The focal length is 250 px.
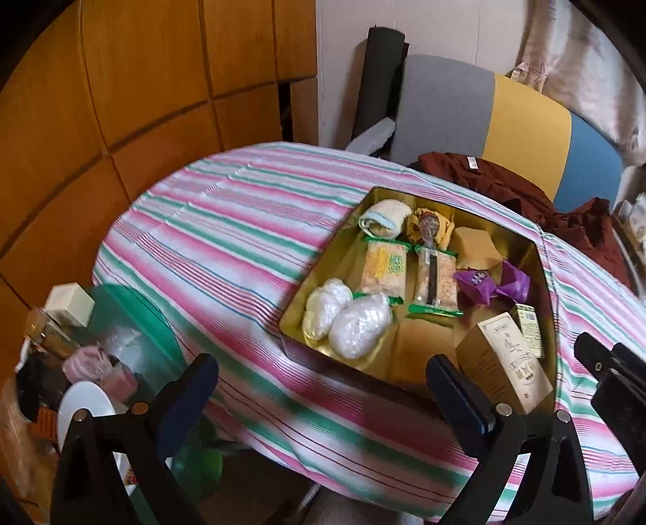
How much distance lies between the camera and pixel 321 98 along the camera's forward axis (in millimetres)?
1128

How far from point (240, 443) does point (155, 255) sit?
12.47 inches

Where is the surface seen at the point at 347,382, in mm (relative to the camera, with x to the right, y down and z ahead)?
(24, 88, 206)

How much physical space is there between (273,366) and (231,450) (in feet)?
0.326

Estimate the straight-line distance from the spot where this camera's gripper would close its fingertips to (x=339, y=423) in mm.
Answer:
111

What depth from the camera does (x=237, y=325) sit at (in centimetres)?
26.0

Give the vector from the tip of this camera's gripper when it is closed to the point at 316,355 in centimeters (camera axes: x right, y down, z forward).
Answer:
(-0.4, 2.4, 6.1)

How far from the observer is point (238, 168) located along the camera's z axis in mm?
530

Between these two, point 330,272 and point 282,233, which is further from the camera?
point 282,233

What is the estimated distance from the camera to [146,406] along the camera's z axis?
60mm

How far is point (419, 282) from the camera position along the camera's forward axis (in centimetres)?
26.6

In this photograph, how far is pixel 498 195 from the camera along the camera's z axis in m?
0.654

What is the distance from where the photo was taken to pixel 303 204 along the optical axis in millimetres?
411

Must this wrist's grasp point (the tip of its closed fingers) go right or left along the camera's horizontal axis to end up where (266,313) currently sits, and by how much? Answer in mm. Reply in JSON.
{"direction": "left", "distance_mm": 61}

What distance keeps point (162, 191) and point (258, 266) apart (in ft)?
1.333

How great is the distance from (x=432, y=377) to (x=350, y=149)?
2.207ft

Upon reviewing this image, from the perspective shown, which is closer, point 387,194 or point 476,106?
point 387,194

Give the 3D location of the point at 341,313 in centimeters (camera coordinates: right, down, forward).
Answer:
(1.8, 2.9, 22.2)

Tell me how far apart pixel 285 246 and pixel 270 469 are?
0.280 metres

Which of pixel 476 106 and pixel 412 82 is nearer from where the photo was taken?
pixel 476 106

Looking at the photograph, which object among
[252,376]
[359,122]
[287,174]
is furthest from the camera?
[359,122]

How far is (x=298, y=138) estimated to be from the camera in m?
1.106

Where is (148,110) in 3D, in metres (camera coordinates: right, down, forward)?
(-0.456, -0.455, 0.412)

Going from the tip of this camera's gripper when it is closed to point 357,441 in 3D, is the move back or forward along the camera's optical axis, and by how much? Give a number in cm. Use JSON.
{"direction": "forward", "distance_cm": 5.2}

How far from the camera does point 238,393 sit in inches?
8.29

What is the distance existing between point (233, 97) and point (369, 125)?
24.14 inches

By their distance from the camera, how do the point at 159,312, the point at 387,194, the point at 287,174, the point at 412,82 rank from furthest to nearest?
the point at 412,82, the point at 287,174, the point at 387,194, the point at 159,312
